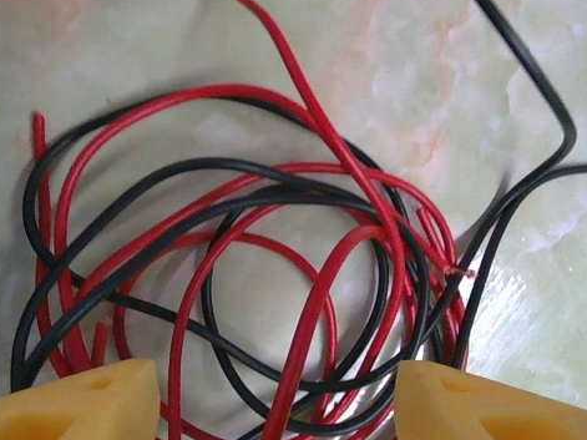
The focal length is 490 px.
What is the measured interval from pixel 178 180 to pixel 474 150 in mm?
102

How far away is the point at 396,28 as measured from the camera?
6.71 inches

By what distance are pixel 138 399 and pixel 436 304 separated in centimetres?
10.8

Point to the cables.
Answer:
(370, 212)

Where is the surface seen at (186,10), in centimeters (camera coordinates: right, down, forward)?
(-3.5, -6.8, 15.5)

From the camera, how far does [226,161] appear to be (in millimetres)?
143

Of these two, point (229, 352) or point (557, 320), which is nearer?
point (229, 352)

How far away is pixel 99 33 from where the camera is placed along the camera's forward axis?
148mm

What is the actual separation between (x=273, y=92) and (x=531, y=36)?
10.2 centimetres

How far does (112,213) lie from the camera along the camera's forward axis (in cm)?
13.9

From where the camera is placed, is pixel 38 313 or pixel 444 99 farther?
pixel 444 99

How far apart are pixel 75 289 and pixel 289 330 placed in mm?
66

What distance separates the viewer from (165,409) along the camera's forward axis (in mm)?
140

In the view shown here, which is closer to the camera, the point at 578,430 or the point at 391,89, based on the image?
the point at 578,430

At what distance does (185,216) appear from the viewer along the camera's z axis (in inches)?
5.79

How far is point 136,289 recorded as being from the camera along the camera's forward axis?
5.75 inches

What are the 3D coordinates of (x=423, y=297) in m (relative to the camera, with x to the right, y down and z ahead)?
(0.040, 0.024, 0.156)

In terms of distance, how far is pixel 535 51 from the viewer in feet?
0.596
